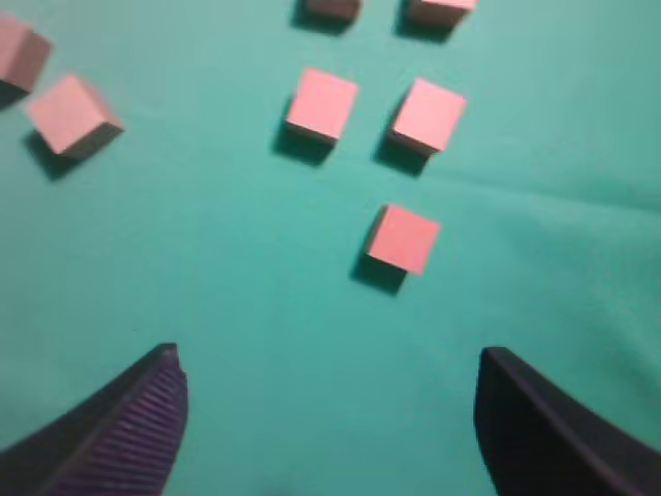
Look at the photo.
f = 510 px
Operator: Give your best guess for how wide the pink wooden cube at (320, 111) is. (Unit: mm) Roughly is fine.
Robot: 30
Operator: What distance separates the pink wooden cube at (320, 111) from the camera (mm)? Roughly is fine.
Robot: 271
